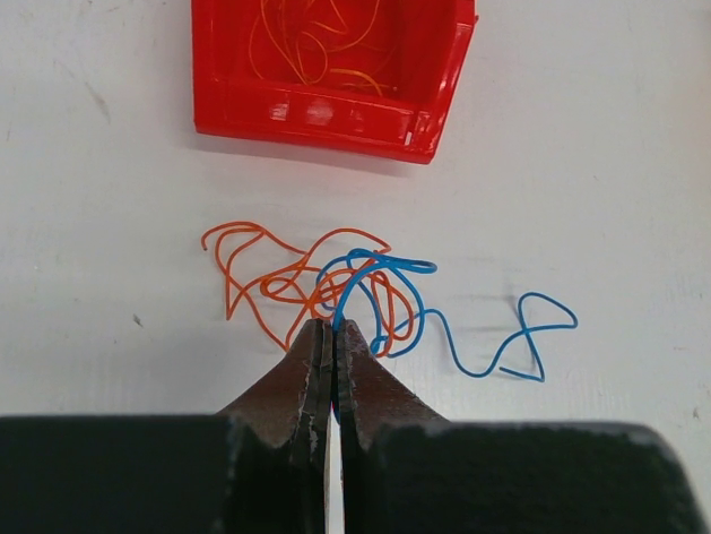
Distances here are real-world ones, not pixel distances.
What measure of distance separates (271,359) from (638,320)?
213 mm

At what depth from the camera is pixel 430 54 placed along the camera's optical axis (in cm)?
24.2

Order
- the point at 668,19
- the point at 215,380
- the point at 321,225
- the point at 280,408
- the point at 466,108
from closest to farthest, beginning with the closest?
1. the point at 280,408
2. the point at 215,380
3. the point at 321,225
4. the point at 466,108
5. the point at 668,19

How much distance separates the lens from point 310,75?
0.895 feet

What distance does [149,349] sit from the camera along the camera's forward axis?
0.773 ft

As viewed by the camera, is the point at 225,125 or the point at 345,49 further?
the point at 345,49

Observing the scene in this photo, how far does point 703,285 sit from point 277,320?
0.260 meters

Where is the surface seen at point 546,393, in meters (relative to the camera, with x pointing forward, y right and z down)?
(0.267, 0.104, 0.069)

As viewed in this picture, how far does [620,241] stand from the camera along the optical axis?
0.300 m

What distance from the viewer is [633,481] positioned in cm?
3.1

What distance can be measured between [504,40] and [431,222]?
0.468 ft

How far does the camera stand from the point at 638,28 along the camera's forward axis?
346mm

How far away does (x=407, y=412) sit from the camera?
7.9 cm

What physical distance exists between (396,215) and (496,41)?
0.476 feet

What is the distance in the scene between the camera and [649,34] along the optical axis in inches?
13.64

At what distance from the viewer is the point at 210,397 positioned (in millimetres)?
235

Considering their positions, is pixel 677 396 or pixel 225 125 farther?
pixel 677 396

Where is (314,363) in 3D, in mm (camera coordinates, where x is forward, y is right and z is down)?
(103, -9, 21)

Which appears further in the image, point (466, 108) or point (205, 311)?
point (466, 108)

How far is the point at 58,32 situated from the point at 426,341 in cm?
26.9

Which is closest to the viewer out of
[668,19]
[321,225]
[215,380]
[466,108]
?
[215,380]

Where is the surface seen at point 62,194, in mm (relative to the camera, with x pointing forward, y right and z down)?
(246, -153, -38)

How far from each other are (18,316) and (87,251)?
0.044 meters
